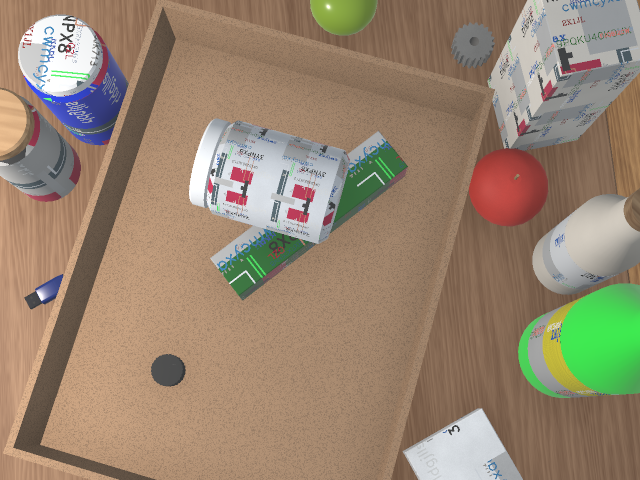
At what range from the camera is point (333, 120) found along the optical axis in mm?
867

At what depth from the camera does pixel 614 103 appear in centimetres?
168.0

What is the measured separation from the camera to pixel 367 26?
887mm

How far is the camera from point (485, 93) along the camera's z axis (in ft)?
2.61

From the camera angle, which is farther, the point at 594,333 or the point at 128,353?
the point at 128,353

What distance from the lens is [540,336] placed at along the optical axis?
0.75m

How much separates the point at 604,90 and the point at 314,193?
0.24 metres

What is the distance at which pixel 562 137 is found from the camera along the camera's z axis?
2.765ft

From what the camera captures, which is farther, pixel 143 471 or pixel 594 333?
pixel 143 471

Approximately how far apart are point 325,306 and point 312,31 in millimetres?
261

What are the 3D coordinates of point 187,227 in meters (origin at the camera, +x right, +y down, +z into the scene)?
(-0.120, -0.011, 0.849)

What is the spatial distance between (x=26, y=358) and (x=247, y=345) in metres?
0.20

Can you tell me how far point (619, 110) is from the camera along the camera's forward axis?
1677mm

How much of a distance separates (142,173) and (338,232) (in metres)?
0.19

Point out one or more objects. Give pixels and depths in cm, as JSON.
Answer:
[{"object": "gear", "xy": [478, 42], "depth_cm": 86.6}]

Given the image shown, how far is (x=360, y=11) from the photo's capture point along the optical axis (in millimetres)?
838

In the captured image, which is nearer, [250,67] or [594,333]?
[594,333]

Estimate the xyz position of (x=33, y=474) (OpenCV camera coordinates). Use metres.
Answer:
(-0.248, 0.203, 0.813)
